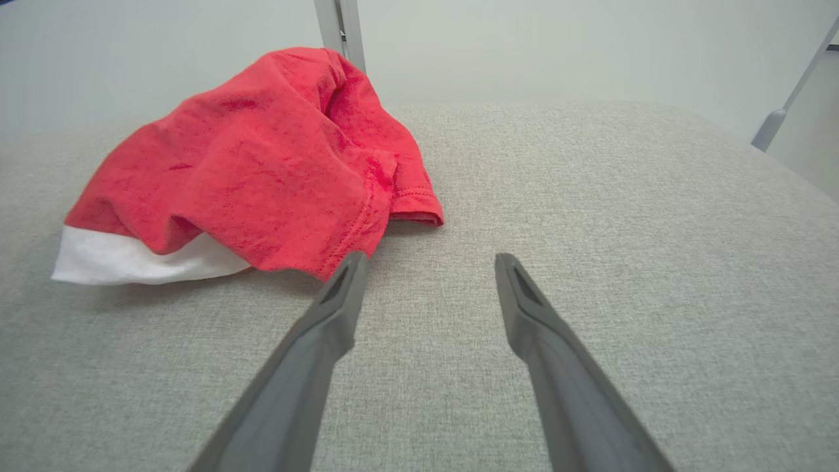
Query: depth from camera for the red cloth @ (278,164)
Result: 17.0 centimetres
Query: Check the length of the red cloth @ (278,164).
Result: 16.5 centimetres
Query: How wide should I open the fingers to get around the red cloth @ (278,164)?
Result: 10.8 centimetres
